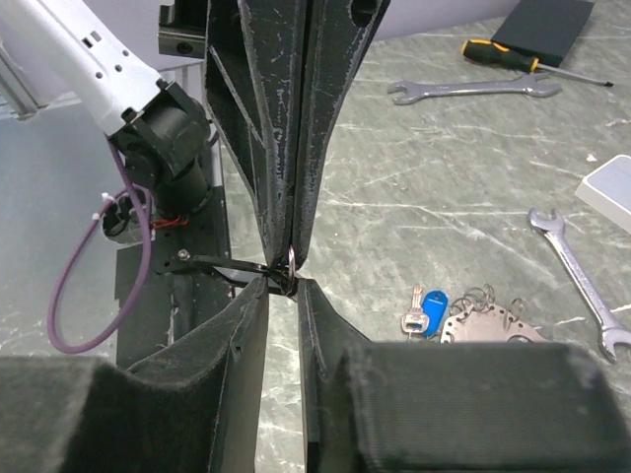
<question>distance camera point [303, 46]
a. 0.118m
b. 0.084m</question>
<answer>a. 0.118m</answer>
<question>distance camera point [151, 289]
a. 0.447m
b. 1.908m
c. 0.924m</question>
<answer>a. 0.447m</answer>
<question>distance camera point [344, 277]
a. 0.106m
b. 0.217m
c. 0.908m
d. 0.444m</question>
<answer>d. 0.444m</answer>
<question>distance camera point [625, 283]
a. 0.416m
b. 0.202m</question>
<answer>a. 0.416m</answer>
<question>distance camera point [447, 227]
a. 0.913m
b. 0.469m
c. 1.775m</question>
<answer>b. 0.469m</answer>
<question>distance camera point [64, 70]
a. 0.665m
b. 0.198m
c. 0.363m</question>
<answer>c. 0.363m</answer>
